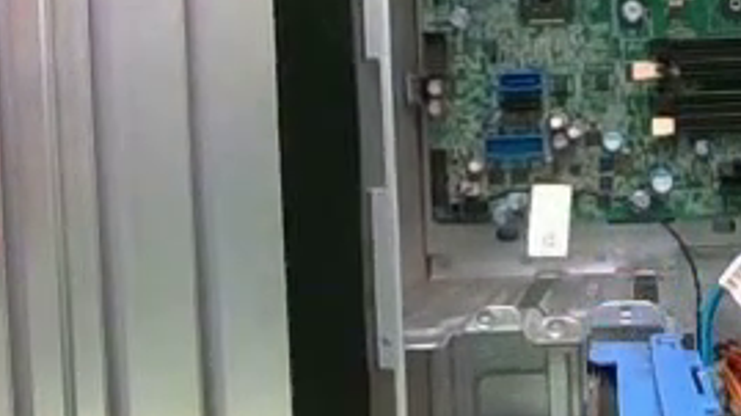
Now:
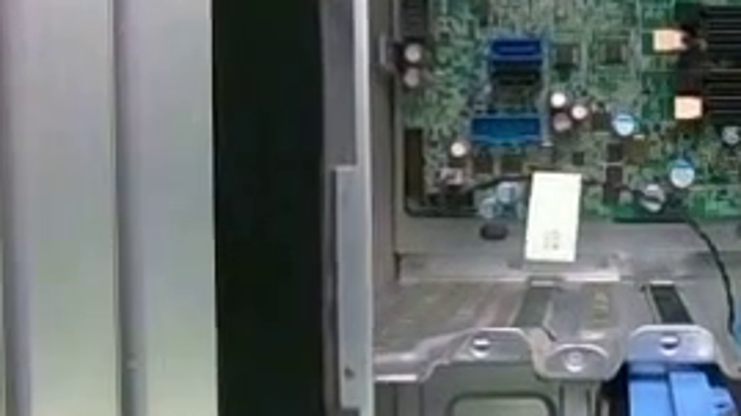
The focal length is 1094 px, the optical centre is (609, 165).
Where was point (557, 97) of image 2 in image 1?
[556, 120]
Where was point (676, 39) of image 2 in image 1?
[652, 69]
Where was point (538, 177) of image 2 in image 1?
[536, 188]
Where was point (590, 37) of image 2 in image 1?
[582, 68]
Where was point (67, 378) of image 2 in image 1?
[157, 366]
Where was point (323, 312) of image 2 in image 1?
[365, 297]
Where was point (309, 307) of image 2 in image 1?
[354, 293]
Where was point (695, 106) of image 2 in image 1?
[669, 124]
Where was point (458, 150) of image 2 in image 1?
[475, 166]
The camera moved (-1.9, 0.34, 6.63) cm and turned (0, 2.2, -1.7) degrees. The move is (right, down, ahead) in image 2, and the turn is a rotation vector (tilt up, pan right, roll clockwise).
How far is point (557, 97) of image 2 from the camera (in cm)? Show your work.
In image 1: (556, 120)
Lens distortion: small
Without the rotation = (556, 120) rotated by (0, -2.2, 1.7) degrees = (515, 118)
Shift in x = 515 - 557 = -42 px
Pixels from centre = 515 - 609 = -94 px
Depth = (focal length · move right - pixels from centre · move ahead) / shift = (1094 · (-1.9) - (-94) · 6.63) / (-42) = (-2078.6 - (-623.22)) / (-42) = -1455.38 / (-42) = 34.7 cm
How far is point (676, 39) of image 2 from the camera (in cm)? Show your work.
In image 1: (652, 69)
Lens distortion: small
Without the rotation = (652, 69) rotated by (0, -2.2, 1.7) degrees = (613, 70)
Shift in x = 613 - 676 = -63 px
Pixels from centre = 613 - 609 = 4 px
Depth = (focal length · move right - pixels from centre · move ahead) / shift = (1094 · (-1.9) - 4 · 6.63) / (-63) = (-2078.6 - 26.52) / (-63) = -2105.12 / (-63) = 33.4 cm
